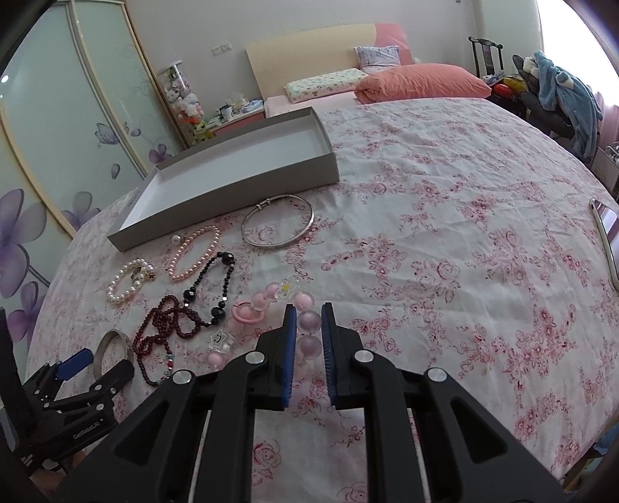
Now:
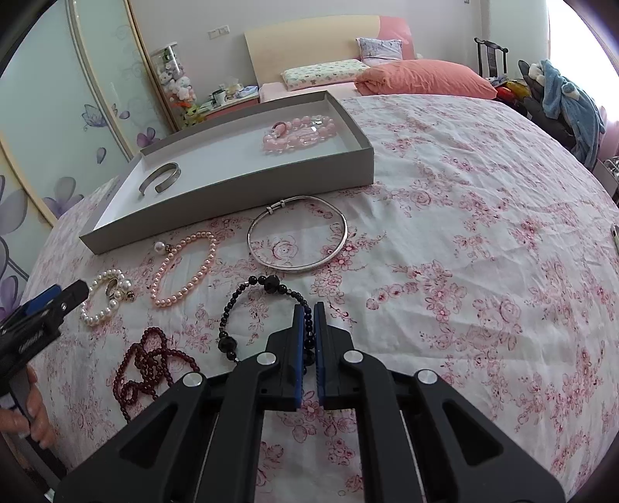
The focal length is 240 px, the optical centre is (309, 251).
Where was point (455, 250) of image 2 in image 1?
[400, 225]
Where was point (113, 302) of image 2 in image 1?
[137, 282]
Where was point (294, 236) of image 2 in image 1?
[275, 224]
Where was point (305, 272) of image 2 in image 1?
[280, 248]
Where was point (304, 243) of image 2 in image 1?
[282, 228]
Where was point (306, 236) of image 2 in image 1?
[284, 223]
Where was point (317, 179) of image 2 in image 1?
[293, 181]
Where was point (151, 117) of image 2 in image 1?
[161, 134]
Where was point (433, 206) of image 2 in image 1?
[387, 194]
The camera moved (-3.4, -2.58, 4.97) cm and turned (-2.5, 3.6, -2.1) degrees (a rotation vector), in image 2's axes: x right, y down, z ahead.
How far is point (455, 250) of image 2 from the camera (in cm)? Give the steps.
Same point in image 1: (400, 225)
Lens distortion: too large to triangulate
Depth ≈ 13.8 cm
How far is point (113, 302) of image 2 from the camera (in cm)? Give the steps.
Same point in image 1: (137, 282)
Lens distortion: too large to triangulate
Depth ≈ 15.3 cm
